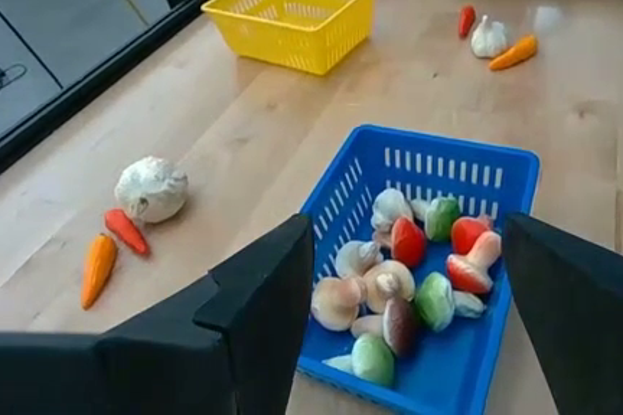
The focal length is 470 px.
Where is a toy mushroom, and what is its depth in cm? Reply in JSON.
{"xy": [467, 268], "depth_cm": 24.7}
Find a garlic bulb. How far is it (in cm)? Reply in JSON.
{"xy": [150, 190], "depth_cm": 31.7}
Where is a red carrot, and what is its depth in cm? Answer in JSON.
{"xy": [118, 222], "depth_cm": 32.6}
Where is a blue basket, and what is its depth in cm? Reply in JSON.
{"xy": [429, 164], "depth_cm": 28.9}
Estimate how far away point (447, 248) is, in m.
0.283
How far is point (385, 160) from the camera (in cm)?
30.1
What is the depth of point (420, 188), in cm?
30.2
